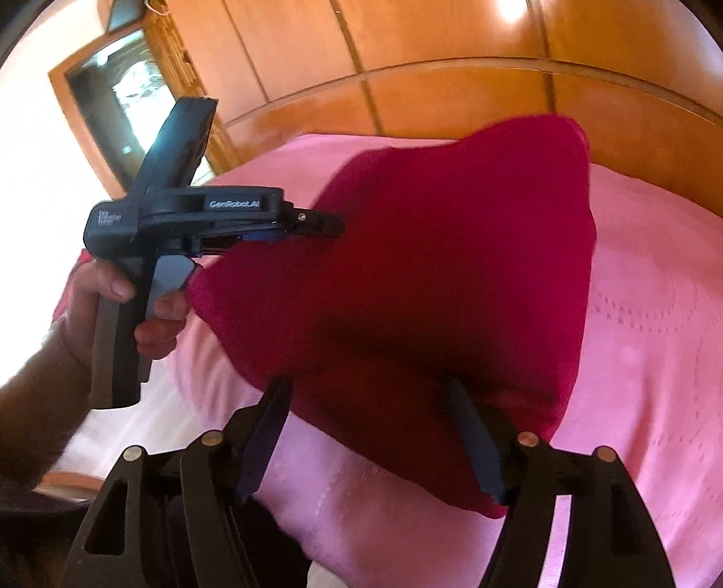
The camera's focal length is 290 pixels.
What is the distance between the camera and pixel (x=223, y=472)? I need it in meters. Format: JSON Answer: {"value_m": 0.061}
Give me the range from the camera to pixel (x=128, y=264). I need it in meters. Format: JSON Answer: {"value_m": 0.136}
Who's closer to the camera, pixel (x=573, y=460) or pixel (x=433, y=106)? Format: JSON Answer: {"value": "pixel (x=573, y=460)"}
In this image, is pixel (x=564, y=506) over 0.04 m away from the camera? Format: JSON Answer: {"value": true}
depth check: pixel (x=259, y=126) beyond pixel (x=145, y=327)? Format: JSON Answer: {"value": true}
